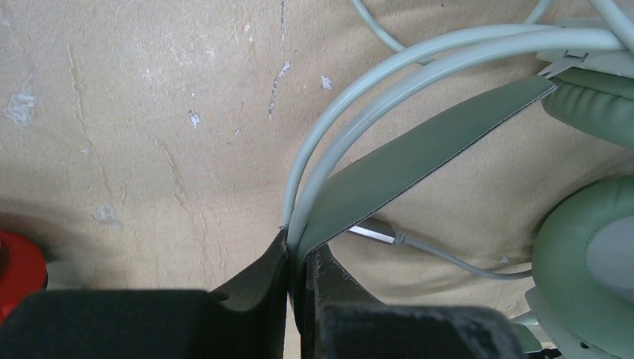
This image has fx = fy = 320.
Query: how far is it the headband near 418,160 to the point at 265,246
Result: Roughly 12.7 cm
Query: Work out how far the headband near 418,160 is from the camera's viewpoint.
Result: Roughly 10.8 cm
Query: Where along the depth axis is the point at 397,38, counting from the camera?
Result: Roughly 15.5 cm
